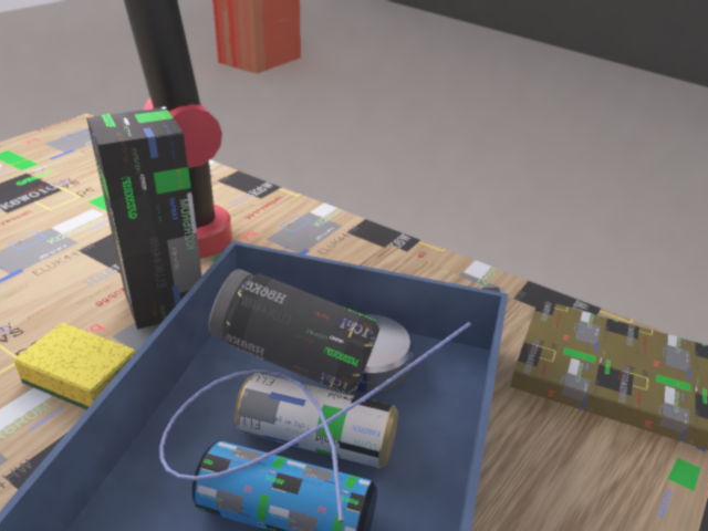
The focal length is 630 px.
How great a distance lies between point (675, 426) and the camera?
0.574 meters

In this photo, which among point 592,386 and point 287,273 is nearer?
point 592,386

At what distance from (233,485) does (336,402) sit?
0.355 feet

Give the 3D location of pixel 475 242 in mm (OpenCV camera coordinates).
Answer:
(409, -77, 2139)

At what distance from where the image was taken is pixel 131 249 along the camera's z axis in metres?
0.632

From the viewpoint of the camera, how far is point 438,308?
0.660 meters

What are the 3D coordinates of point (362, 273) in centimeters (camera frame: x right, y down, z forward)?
(0.9, 0.9, 66.4)

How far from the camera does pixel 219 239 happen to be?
800 millimetres

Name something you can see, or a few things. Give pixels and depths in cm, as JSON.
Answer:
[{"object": "book", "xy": [622, 373], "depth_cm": 61.9}, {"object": "sponge", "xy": [72, 364], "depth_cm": 59.6}, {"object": "can", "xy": [280, 492], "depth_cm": 46.3}]

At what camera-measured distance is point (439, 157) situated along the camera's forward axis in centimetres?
268.8

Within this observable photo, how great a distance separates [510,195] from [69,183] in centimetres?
180.2

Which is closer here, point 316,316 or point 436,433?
point 316,316

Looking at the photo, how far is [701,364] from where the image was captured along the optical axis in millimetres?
633

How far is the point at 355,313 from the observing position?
555 mm

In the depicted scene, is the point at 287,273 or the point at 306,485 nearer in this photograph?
the point at 306,485

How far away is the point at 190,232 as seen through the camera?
0.653 metres

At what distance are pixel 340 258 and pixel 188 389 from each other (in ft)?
0.908

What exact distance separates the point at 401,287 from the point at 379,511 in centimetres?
23.2
